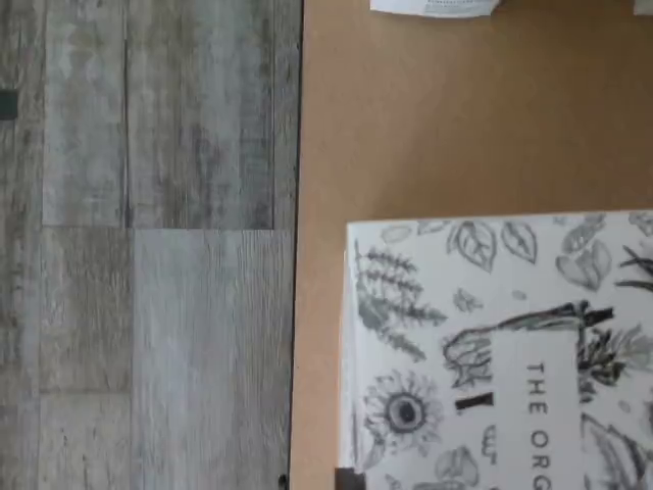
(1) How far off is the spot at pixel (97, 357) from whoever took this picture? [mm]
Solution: 362 mm
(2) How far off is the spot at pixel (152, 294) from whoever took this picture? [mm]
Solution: 363 mm
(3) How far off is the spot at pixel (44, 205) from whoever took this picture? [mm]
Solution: 361 mm
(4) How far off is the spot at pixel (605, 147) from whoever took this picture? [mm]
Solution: 297 mm
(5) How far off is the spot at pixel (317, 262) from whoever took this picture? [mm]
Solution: 294 mm
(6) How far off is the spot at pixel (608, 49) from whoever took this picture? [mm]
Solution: 297 mm
